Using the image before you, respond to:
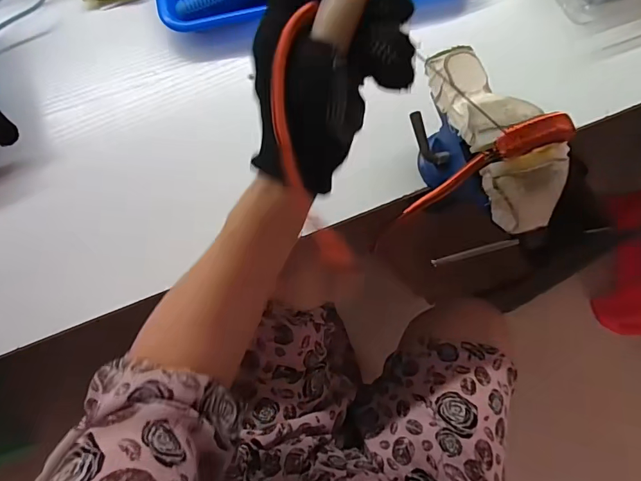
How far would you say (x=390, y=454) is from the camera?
1.723 ft

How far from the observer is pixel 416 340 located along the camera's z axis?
606mm

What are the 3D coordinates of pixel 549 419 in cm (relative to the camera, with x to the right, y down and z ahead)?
(56.4, 44.8, 118.9)

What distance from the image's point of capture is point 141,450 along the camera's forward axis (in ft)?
0.704

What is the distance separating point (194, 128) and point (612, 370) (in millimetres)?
1200

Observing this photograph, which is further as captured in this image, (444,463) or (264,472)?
(444,463)

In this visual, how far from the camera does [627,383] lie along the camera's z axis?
1.195 metres

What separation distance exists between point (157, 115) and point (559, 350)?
3.769 ft

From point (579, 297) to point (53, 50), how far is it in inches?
51.01

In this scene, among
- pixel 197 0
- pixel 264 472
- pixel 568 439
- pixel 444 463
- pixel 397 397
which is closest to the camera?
pixel 197 0

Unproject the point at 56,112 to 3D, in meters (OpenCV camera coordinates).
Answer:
(-0.298, -0.144, 0.404)

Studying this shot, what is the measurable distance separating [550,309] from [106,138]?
3.794 feet

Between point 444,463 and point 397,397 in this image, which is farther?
point 397,397

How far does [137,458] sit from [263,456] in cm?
22.8

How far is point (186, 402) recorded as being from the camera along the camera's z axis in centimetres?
25.8

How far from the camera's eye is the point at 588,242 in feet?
2.760

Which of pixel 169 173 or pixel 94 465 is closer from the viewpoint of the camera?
pixel 94 465

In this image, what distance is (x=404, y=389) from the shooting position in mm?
572

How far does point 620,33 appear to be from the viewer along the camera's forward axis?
17.16 inches

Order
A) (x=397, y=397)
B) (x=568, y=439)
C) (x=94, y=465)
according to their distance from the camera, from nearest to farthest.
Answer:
(x=94, y=465) → (x=397, y=397) → (x=568, y=439)

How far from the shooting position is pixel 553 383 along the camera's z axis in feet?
3.909

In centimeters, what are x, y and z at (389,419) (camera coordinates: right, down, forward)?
(7.9, 22.2, 55.7)

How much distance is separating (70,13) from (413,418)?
61.9 centimetres
